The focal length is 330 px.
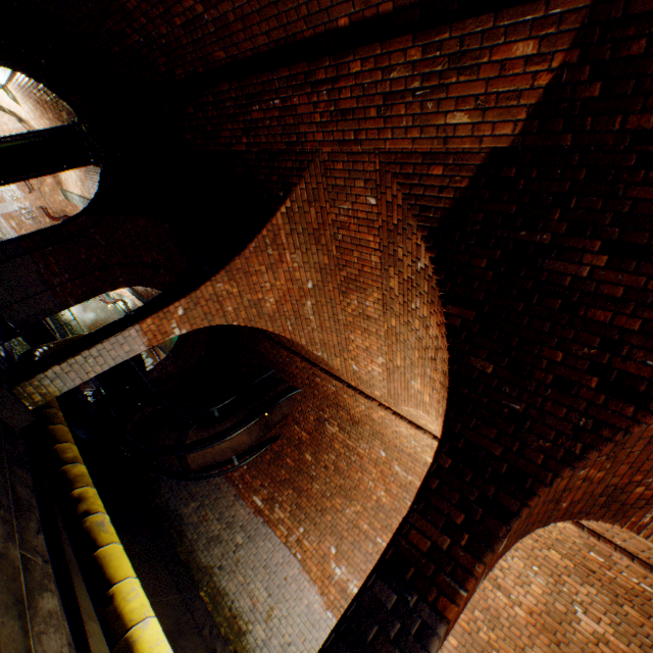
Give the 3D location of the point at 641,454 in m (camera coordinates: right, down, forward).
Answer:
(2.21, 0.90, 2.29)

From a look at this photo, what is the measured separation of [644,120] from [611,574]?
4.99m

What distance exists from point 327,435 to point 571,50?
7238 mm

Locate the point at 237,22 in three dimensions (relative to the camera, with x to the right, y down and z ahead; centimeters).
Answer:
(-101, -344, 370)

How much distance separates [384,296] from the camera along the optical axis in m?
4.48

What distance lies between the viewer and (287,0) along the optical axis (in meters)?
3.14

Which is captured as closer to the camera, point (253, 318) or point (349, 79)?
point (349, 79)

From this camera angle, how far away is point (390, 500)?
649 cm

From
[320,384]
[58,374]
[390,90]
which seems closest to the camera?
[390,90]

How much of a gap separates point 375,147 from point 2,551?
468 centimetres

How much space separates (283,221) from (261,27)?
2128 millimetres

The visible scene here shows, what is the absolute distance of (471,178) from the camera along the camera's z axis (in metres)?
2.86

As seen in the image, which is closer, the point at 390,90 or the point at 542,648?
the point at 390,90

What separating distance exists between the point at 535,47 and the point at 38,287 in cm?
996

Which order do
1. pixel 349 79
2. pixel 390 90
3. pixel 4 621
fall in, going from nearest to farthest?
pixel 4 621
pixel 390 90
pixel 349 79

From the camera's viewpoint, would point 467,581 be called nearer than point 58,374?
Yes

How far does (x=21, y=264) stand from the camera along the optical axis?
7.32 metres

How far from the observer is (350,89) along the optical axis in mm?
3168

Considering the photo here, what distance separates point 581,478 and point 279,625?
19.9ft

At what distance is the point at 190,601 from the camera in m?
6.16

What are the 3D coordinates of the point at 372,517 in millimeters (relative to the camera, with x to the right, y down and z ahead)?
(935, 3852, 6574)

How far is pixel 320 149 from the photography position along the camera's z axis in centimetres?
396

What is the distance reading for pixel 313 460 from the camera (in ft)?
25.3
